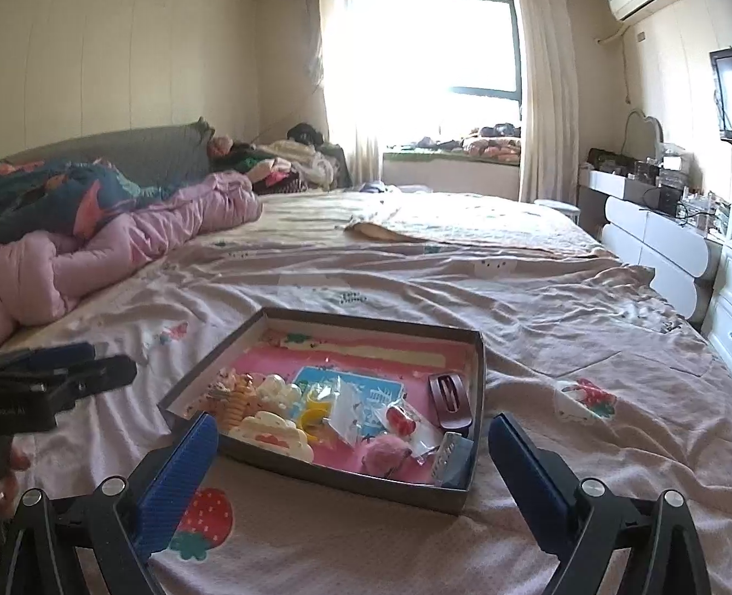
- Which is the far one, pixel [282, 52] or the pink quilt at [137, 247]?
- Pixel [282, 52].
- How far back from the lens is pixel [630, 243], in m?
- 1.48 m.
- please estimate depth for pixel [479, 516]
Measure in m.
- 0.20 m.
- Report the depth value at pixel [542, 321]. Measure in m.
- 0.46 m.
- In this photo, does pixel [312, 164] lie less than 2 m from the point the shot was taken from?
- No.
